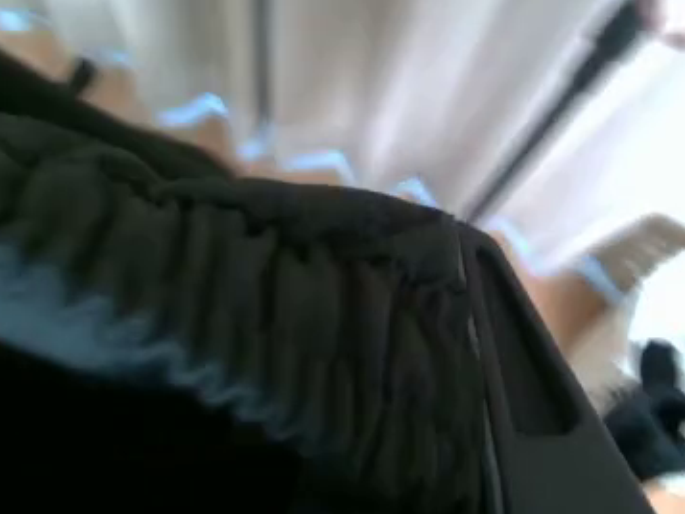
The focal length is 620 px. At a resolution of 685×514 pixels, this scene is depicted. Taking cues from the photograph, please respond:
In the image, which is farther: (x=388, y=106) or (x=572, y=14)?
(x=388, y=106)

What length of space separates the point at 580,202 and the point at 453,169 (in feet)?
0.732

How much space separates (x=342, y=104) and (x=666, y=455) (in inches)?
29.34

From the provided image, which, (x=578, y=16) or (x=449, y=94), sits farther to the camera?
(x=449, y=94)

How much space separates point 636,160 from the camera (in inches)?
33.80

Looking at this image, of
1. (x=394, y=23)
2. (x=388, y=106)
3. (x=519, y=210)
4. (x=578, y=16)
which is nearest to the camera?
(x=578, y=16)

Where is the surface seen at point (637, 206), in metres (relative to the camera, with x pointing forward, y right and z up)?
(0.934, 0.459, 0.079)

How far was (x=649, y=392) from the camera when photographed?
2.766ft

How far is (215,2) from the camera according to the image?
95.4cm

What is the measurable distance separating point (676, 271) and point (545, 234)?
236 millimetres

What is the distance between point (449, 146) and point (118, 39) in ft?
2.188

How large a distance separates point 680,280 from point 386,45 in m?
0.687

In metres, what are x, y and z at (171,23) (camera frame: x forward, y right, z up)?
(1.058, -0.278, 0.385)

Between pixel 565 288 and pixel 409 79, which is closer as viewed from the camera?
pixel 409 79

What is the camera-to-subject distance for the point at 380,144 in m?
1.041

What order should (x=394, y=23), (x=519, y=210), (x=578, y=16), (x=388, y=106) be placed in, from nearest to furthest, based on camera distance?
(x=578, y=16), (x=394, y=23), (x=388, y=106), (x=519, y=210)

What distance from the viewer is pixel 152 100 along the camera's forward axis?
1242mm

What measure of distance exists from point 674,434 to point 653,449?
38 mm

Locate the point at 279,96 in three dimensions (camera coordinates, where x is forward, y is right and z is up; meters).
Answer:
(1.040, -0.100, 0.262)

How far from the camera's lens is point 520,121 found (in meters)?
0.845

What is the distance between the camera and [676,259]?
41.18 inches

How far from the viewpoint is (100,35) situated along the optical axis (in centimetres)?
122.0

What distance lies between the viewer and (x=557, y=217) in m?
1.099
